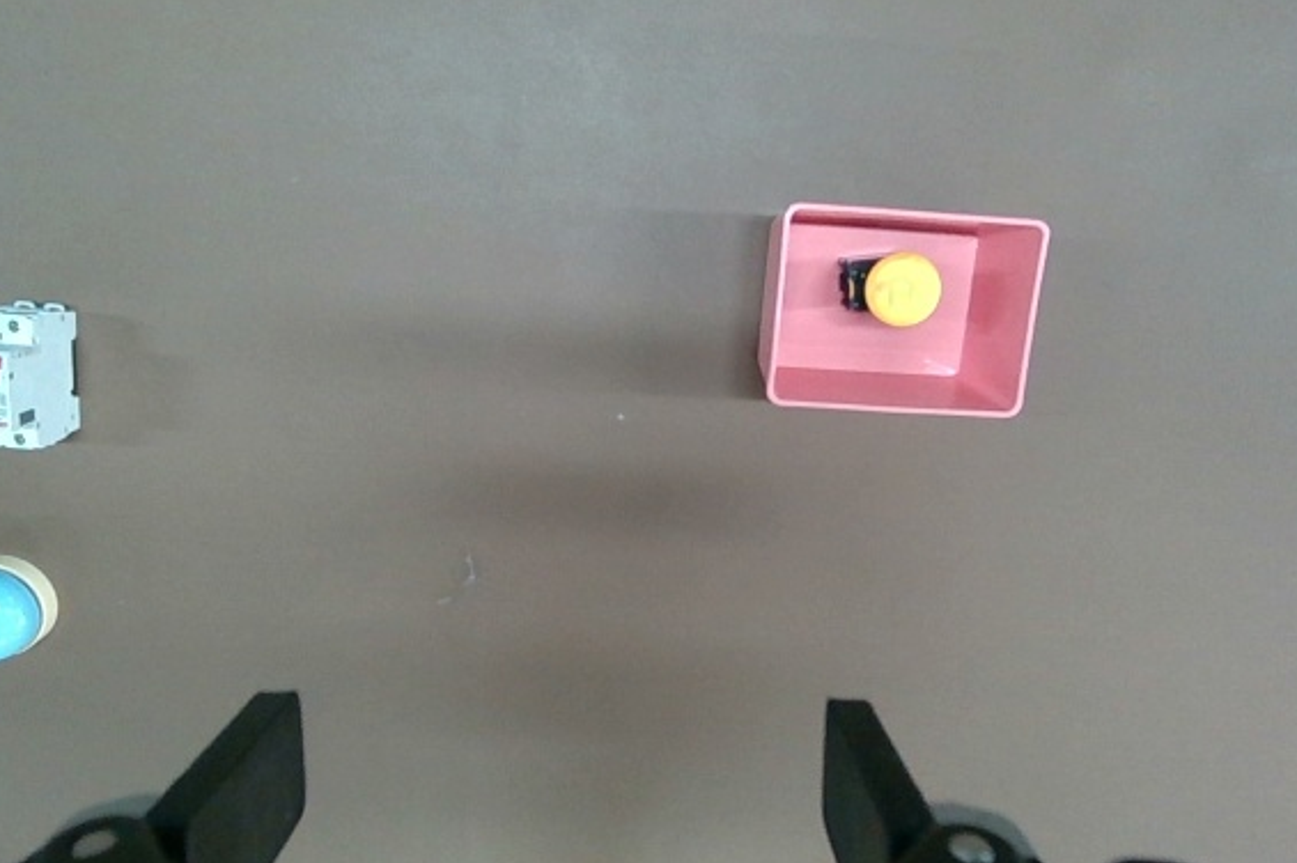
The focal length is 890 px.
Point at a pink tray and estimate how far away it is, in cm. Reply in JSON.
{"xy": [825, 354], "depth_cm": 55.1}
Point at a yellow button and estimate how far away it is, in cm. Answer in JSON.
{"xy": [903, 290], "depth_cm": 46.1}
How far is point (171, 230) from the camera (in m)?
0.518
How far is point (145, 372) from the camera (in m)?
0.535
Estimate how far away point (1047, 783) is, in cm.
62.9
